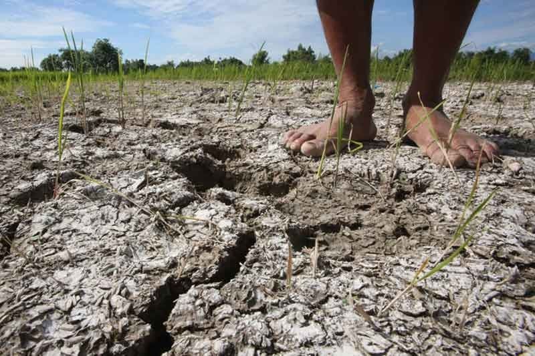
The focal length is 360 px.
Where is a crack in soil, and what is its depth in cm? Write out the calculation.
Location: (182, 287)
Opposite edges: (129, 351), (253, 232)
Size in pixels = √((253 − 129)² + (351 − 232)²) = 172 px
Real size ≈ 20.2 cm
Depth = focal length × real size / size in pixels = 360 × 20.2 / 172 = 42.3 cm
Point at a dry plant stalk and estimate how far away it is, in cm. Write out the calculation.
Location: (289, 268)
Opposite edges: (288, 290), (289, 242)
Size in pixels = √((289 − 288)² + (290 − 242)²) = 48 px
Real size ≈ 5.5 cm
Depth = focal length × real size / size in pixels = 360 × 5.5 / 48 = 41.2 cm
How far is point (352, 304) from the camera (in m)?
0.404
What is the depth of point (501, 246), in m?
0.472
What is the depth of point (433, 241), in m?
0.505
